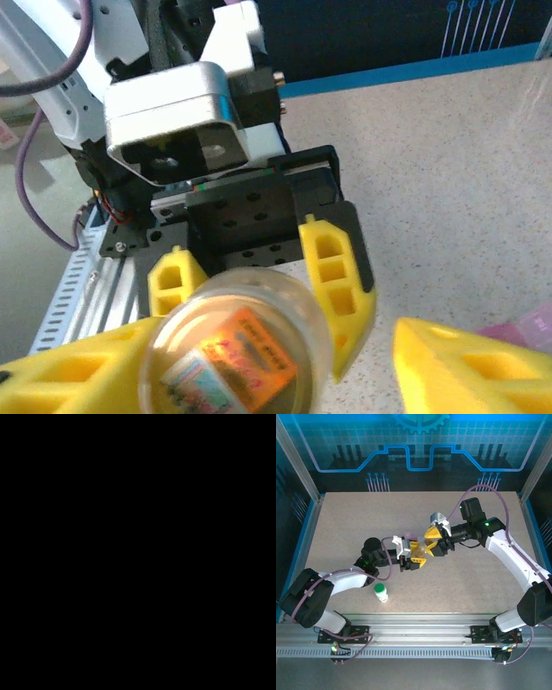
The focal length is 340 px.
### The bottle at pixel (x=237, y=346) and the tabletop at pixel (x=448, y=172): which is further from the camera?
the tabletop

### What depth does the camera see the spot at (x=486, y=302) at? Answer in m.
roughly 0.354 m

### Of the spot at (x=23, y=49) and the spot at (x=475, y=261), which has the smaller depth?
the spot at (x=23, y=49)

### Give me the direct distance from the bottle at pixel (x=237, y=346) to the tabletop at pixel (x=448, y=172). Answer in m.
roughly 0.483 m

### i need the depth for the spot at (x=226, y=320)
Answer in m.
roughly 0.072 m

